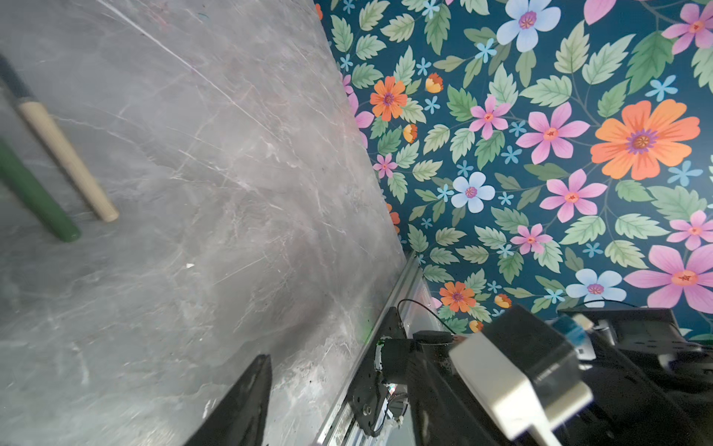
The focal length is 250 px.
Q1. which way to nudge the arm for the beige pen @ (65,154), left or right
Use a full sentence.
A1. To grasp the beige pen @ (65,154), the jaws have to slide left.

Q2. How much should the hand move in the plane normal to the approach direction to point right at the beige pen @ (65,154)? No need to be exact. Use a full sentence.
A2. To center the beige pen @ (65,154) on the tool axis, the gripper moves 7 inches to the left and 2 inches up.

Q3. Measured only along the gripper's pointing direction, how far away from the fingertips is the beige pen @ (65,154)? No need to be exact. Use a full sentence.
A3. The remaining forward travel before the fingers are even with the beige pen @ (65,154) is 4 inches.

